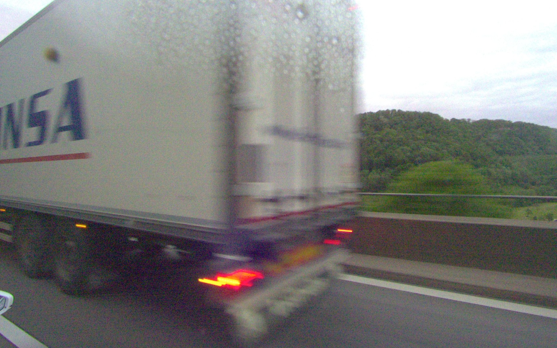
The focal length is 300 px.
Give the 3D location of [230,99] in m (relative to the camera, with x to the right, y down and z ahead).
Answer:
(-0.37, -0.56, 2.38)

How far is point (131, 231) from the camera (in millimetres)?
3710

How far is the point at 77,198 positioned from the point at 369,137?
360 centimetres

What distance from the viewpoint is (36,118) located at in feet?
14.9

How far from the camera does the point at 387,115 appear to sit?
384 cm

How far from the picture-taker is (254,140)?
7.38ft

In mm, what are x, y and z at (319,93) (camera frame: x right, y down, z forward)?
(282, -528, 2087)

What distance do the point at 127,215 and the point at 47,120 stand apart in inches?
91.7

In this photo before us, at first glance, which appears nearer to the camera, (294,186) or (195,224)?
(294,186)

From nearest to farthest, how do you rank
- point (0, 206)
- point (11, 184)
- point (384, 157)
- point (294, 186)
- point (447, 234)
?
point (294, 186) → point (384, 157) → point (447, 234) → point (11, 184) → point (0, 206)

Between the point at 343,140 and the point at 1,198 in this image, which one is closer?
the point at 343,140

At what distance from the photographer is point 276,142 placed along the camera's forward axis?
7.04 ft

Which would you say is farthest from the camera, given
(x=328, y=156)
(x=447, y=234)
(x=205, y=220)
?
(x=447, y=234)

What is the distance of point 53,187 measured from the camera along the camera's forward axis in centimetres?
424

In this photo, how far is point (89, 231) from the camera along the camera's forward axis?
12.4 feet

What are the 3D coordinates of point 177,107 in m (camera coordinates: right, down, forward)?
(-0.91, -0.57, 2.74)

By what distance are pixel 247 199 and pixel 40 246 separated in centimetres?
425

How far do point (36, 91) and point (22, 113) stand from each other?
78 cm

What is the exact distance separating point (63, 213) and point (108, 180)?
1.24 metres

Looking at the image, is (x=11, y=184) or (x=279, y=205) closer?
(x=279, y=205)

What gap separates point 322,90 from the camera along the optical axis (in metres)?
2.15

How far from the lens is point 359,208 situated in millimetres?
2894

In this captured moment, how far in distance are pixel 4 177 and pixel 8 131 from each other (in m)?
0.78
